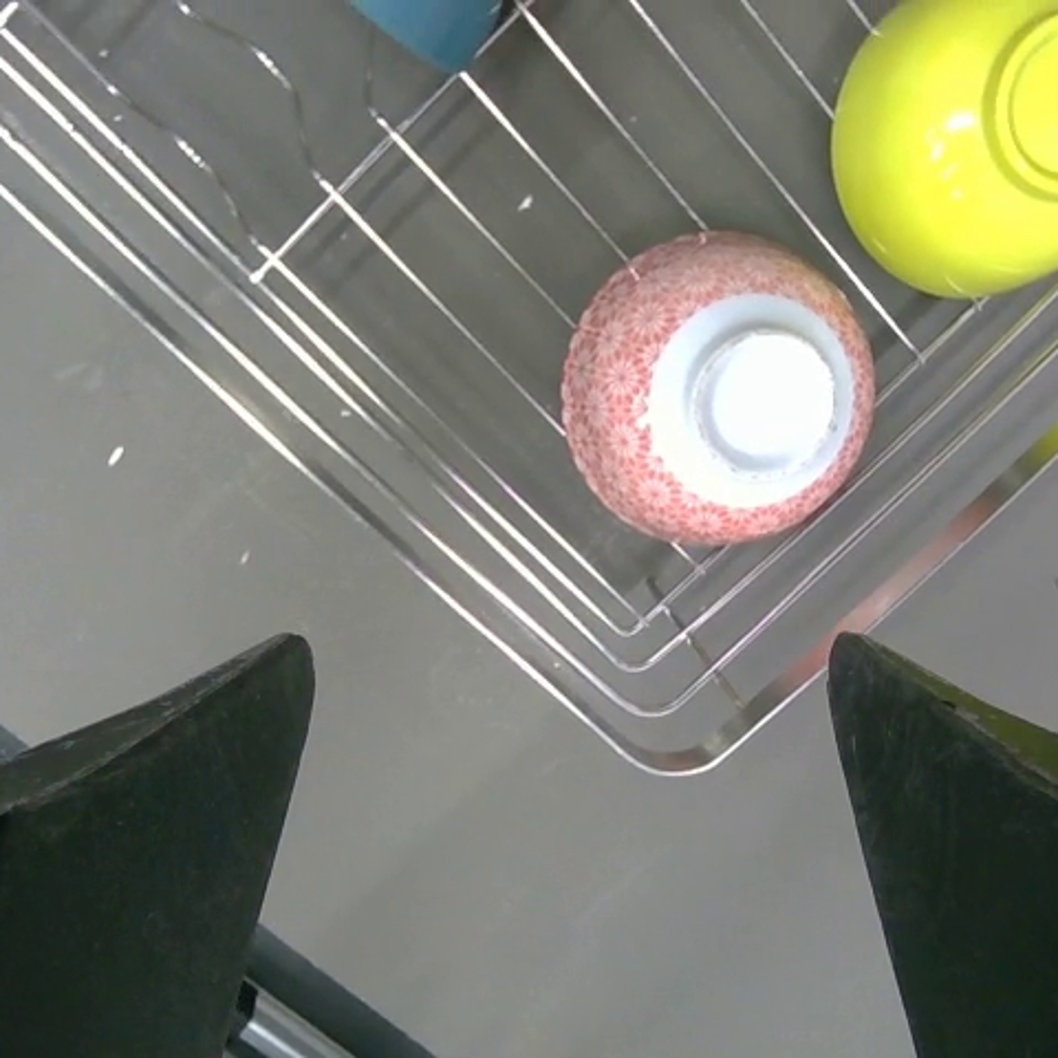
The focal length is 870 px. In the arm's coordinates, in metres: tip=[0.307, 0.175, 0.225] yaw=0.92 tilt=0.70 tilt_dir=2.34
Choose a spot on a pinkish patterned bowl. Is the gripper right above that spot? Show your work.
Pinkish patterned bowl: at (719, 369)
Going straight down, the gripper lands at: (508, 491)
Error right in the image ≈ 0.061 m
Error up in the image ≈ 0.049 m
Image right, in the arm's axes = (cos(yaw), sin(yaw)) = (cos(0.92), sin(0.92)) = (0.606, 0.796)
Image up, in the arm's axes = (-sin(yaw), cos(yaw)) = (-0.796, 0.606)
Move = error right × image right + error up × image up = 0.061 × (0.606, 0.796) + 0.049 × (-0.796, 0.606) = (-0.002, 0.078) m
Target = tip + move = (0.307, 0.175) + (-0.002, 0.078) = (0.305, 0.253) m
Length of the move = √((-0.002)² + 0.078²) = 0.078 m
Lined up (within 0.02 m)? 0.078 ≥ 0.02, so no
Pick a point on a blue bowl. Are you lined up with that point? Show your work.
Blue bowl: at (441, 34)
Going straight down, the gripper lands at: (508, 491)
Error right in the image ≈ -0.023 m
Error up in the image ≈ 0.142 m
Image right, in the arm's axes = (cos(yaw), sin(yaw)) = (cos(0.92), sin(0.92)) = (0.606, 0.796)
Image up, in the arm's axes = (-sin(yaw), cos(yaw)) = (-0.796, 0.606)
Move = error right × image right + error up × image up = -0.023 × (0.606, 0.796) + 0.142 × (-0.796, 0.606) = (-0.127, 0.068) m
Target = tip + move = (0.307, 0.175) + (-0.127, 0.068) = (0.180, 0.243) m
Length of the move = √((-0.127)² + 0.068²) = 0.144 m
Lined up (within 0.02 m)? 0.144 ≥ 0.02, so no
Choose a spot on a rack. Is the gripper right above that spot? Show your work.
Rack: at (366, 243)
Going straight down, the gripper lands at: (508, 491)
Error right in the image ≈ -0.053 m
Error up in the image ≈ 0.095 m
Image right, in the arm's axes = (cos(yaw), sin(yaw)) = (cos(0.92), sin(0.92)) = (0.606, 0.796)
Image up, in the arm's axes = (-sin(yaw), cos(yaw)) = (-0.796, 0.606)
Move = error right × image right + error up × image up = -0.053 × (0.606, 0.796) + 0.095 × (-0.796, 0.606) = (-0.108, 0.015) m
Target = tip + move = (0.307, 0.175) + (-0.108, 0.015) = (0.199, 0.190) m
Length of the move = √((-0.108)² + 0.015²) = 0.109 m
Lined up (within 0.02 m)? 0.109 ≥ 0.02, so no
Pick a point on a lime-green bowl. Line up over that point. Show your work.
Lime-green bowl: at (999, 122)
Going straight down, the gripper lands at: (508, 491)
Error right in the image ≈ 0.145 m
Error up in the image ≈ 0.124 m
Image right, in the arm's axes = (cos(yaw), sin(yaw)) = (cos(0.92), sin(0.92)) = (0.606, 0.796)
Image up, in the arm's axes = (-sin(yaw), cos(yaw)) = (-0.796, 0.606)
Move = error right × image right + error up × image up = 0.145 × (0.606, 0.796) + 0.124 × (-0.796, 0.606) = (-0.011, 0.191) m
Target = tip + move = (0.307, 0.175) + (-0.011, 0.191) = (0.296, 0.366) m
Length of the move = √((-0.011)² + 0.191²) = 0.191 m
Lined up before moving (within 0.02 m)? 0.191 ≥ 0.02, so no
